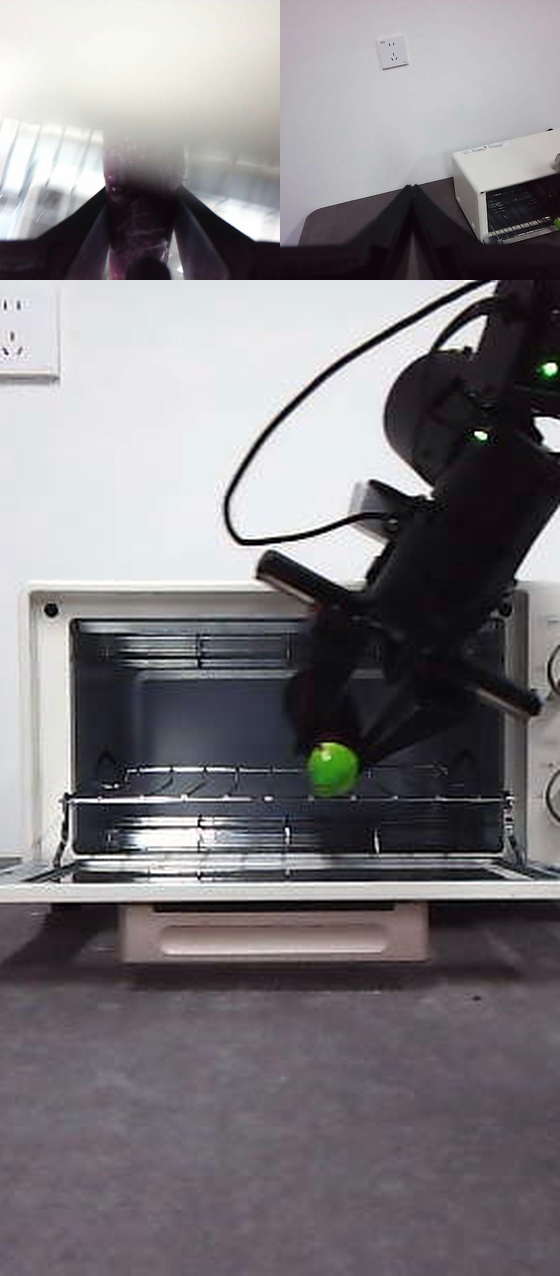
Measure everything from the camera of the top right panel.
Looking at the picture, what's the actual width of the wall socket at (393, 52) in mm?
93mm.
